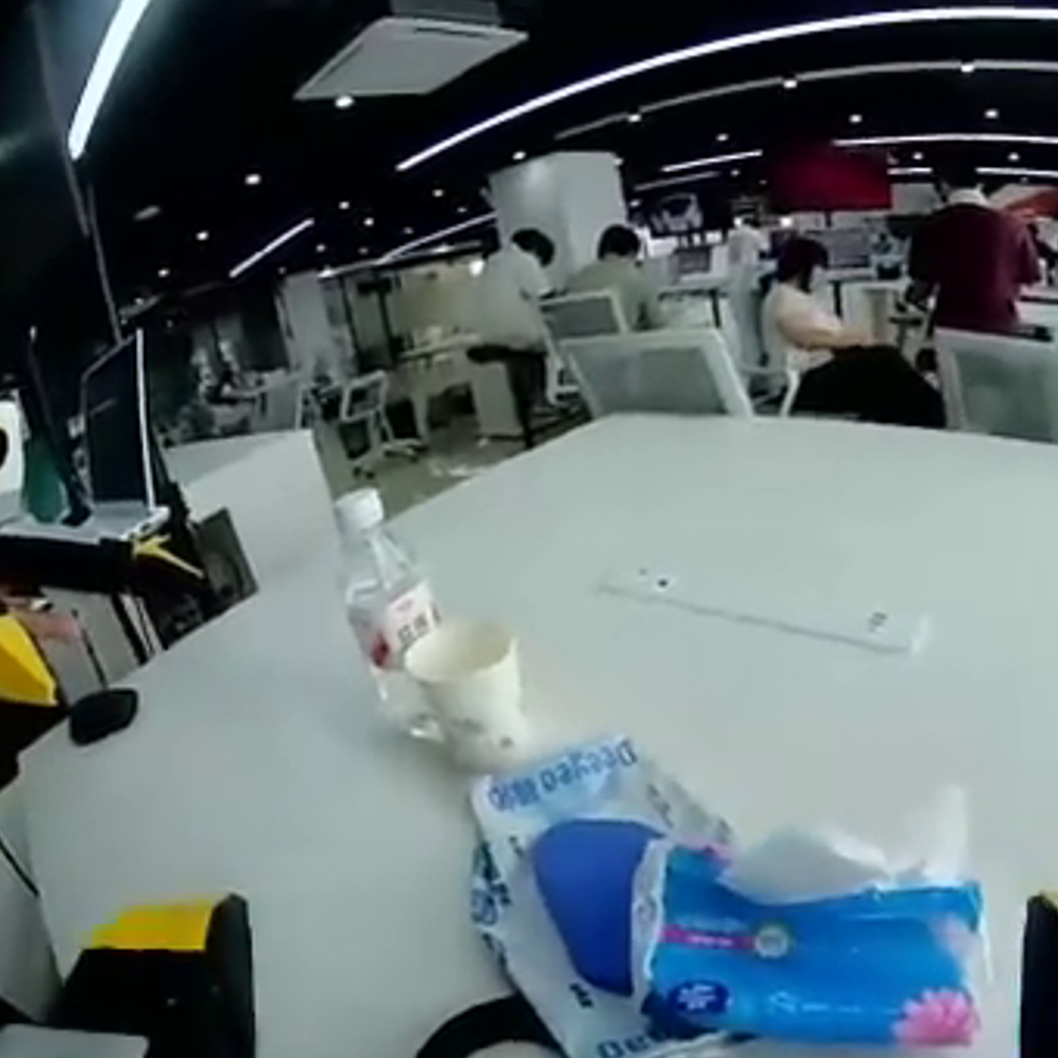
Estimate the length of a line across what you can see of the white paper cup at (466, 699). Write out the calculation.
True size ≈ 6.1 cm
Edge pixels: (434, 717), (519, 671)
Size in the image = √((519 - 434)² + (717 - 671)²) = 97 px
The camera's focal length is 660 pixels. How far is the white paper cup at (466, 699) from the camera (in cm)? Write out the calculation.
Depth = focal length × true size / size in the image = 660 × 6.1 / 97 = 41.5 cm
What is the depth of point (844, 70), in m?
3.557
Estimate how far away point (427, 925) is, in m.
0.316
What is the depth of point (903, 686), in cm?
42.8
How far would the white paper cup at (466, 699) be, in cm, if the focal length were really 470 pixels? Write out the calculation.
Depth = focal length × true size / size in the image = 470 × 6.1 / 97 = 29.6 cm
